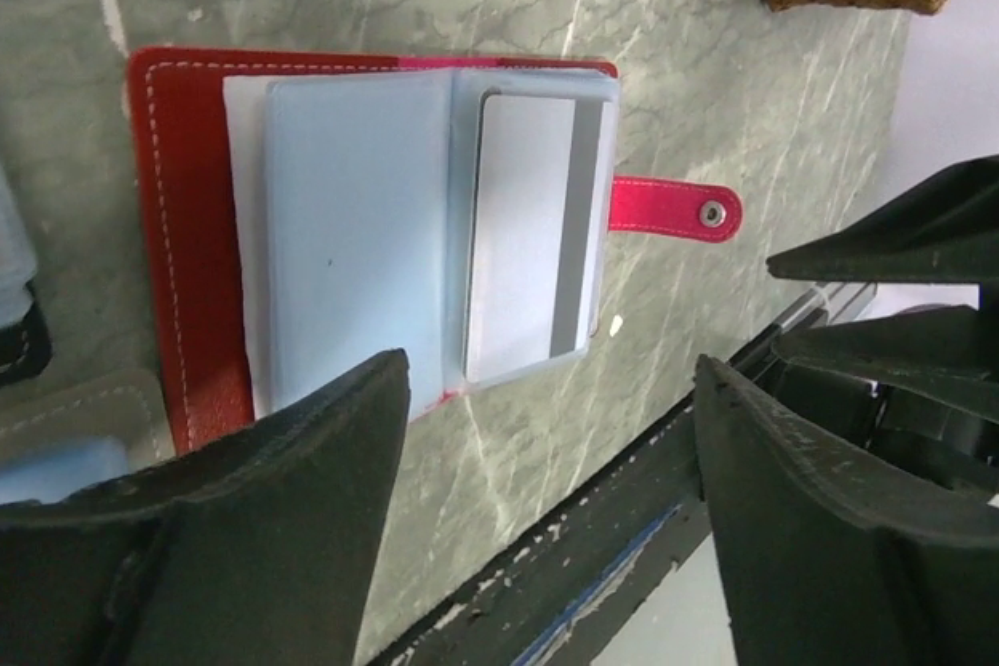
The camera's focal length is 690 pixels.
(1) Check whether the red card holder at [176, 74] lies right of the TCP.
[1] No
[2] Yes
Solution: 1
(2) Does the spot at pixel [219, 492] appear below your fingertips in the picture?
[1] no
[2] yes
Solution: 2
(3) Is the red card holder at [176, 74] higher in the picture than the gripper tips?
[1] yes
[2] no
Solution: 1
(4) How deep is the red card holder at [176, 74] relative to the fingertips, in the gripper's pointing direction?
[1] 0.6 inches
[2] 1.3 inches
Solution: 2
